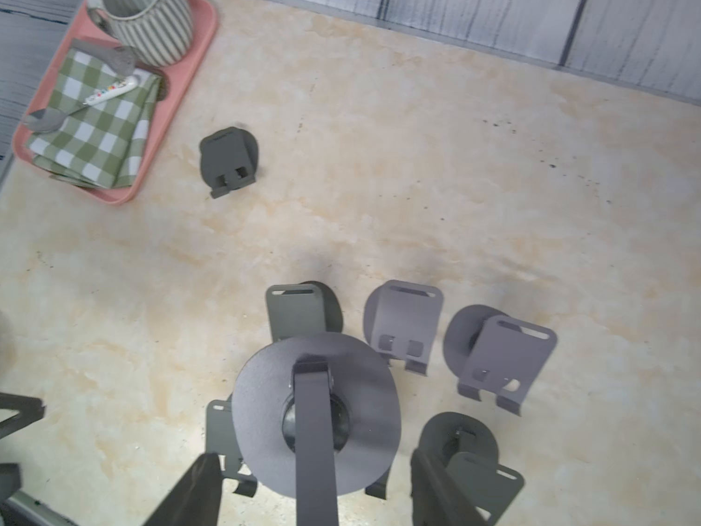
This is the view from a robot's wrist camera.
- Estimate the camera's range to the pink tray @ (167,119). Use centimeters. No need to be exact. Don't use digits.
- Forty-two centimetres.
- At what distance from the camera does the unfolded phone stand @ (258,410) appear (centimeters)? No need to be exact. Don't use digits.
- Fifteen centimetres.
- am i right that the spot at (108,255) is further from camera than the spot at (427,436)
Answer yes or no.
- Yes.
